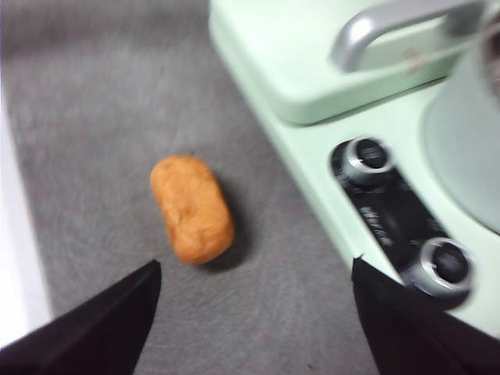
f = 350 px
> Scanning the image from right to left, would you reach the chrome handle after or before the gripper?
before
> Sideways bump of the potato with the gripper: leading edge is left or right, camera view?
left
> Suppose the picture is mirrored left-to-right. Is the potato then to the right or left of the chrome handle?
right
> Moving your eyes upward from the bottom of the picture, which do you hit first: the chrome handle or the potato?
the potato
